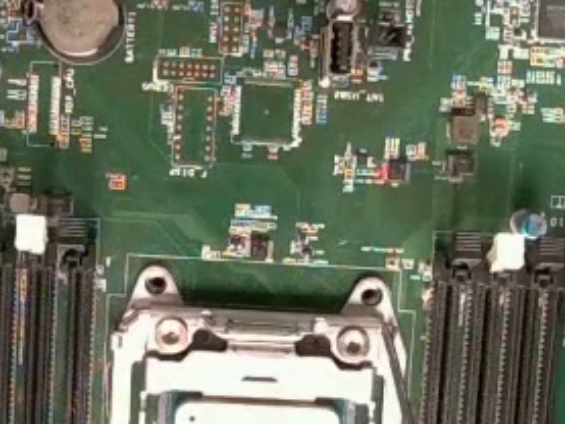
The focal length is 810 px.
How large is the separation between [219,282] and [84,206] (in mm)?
40

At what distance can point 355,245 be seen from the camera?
0.211 metres

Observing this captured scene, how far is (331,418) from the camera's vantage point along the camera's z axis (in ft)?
0.668

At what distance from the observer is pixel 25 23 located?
7.81 inches

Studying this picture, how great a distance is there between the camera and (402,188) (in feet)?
0.693

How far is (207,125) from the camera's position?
0.208m

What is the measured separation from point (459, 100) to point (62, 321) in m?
0.117

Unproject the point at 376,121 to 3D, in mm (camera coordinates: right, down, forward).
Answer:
(24, -23, 211)

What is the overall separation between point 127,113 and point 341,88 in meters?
0.055

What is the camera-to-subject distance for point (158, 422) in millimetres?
206

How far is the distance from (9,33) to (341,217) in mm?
97

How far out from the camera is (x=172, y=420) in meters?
0.204

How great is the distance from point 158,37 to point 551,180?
0.355 feet

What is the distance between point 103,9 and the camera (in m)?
0.199

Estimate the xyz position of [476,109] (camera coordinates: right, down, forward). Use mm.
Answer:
(50, -26, 211)

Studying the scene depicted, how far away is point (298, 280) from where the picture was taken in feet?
0.689

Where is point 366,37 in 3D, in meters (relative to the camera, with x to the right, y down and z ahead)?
(0.021, -0.044, 0.208)
